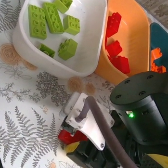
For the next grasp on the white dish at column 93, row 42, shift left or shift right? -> right
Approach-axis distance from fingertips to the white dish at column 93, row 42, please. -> 12.9 in
